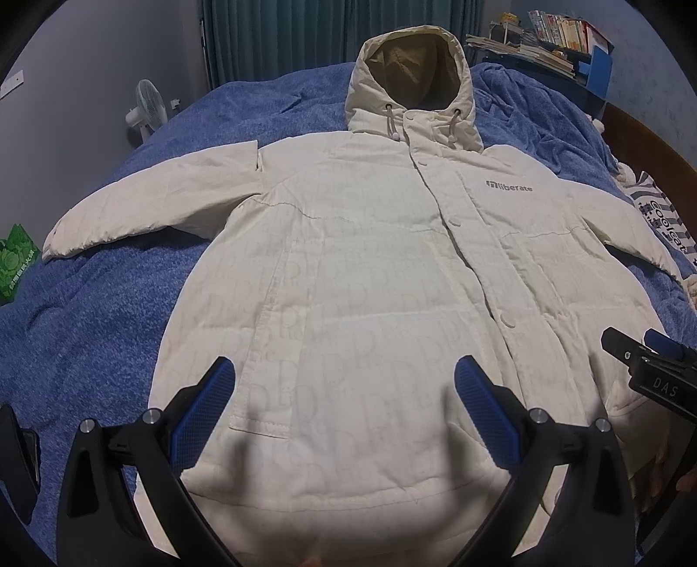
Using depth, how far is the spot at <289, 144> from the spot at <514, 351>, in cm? 42.5
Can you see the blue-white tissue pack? No.
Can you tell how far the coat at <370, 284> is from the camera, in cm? 19.9
